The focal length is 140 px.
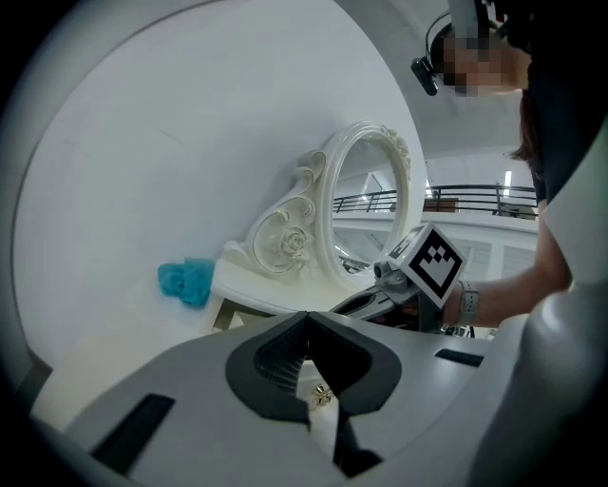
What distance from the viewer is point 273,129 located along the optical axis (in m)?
0.269

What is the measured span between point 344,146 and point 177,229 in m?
0.429

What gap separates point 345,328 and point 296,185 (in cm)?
30.2

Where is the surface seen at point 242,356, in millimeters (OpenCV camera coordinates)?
(-28, 48, 50)

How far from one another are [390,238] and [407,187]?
249 mm

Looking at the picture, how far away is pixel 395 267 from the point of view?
0.157 metres

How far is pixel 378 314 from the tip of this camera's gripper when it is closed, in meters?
0.072

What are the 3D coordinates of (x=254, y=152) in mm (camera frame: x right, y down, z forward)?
(-111, -192, 260)

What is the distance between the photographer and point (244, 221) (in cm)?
27.4

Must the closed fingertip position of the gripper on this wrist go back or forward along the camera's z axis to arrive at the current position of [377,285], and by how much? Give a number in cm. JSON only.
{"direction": "forward", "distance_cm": 7.3}

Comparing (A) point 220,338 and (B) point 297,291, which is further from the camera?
(B) point 297,291

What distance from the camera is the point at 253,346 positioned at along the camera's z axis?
57mm

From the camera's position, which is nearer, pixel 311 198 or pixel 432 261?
pixel 432 261

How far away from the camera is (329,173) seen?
32.0 cm

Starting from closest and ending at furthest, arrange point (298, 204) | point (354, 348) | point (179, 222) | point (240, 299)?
point (354, 348) → point (240, 299) → point (179, 222) → point (298, 204)

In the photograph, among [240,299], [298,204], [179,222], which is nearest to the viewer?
[240,299]

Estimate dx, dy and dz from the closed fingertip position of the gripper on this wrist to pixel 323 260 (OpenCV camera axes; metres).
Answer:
(0.032, -0.014, 0.242)

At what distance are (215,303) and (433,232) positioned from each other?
269 millimetres

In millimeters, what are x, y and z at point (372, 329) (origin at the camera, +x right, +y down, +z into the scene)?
(38, 50, 72)

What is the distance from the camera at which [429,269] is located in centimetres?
11.5

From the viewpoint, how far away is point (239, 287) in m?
0.175

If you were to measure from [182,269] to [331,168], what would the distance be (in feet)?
1.230

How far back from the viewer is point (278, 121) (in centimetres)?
27.2

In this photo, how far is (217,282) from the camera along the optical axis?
15.3 cm

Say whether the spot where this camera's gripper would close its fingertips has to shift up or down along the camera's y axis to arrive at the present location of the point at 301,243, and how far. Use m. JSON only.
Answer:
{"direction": "up", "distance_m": 0.056}

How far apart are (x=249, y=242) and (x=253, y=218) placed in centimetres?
5.4
